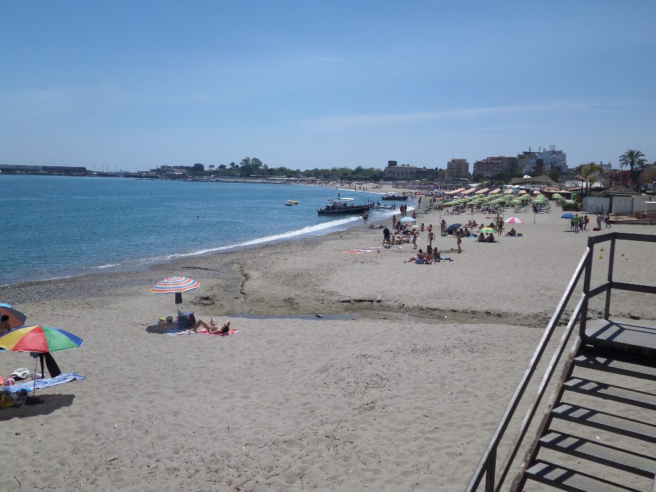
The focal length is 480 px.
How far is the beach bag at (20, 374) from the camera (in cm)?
915.6
